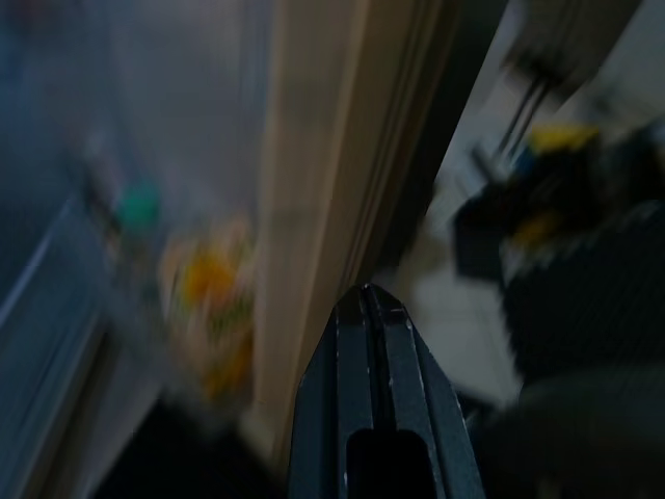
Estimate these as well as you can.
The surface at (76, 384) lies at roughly 25.9 inches from the camera.
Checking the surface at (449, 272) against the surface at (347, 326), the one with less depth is the surface at (347, 326).
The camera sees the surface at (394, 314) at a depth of 3.3 inches.
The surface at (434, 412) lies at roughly 2.7 inches from the camera.
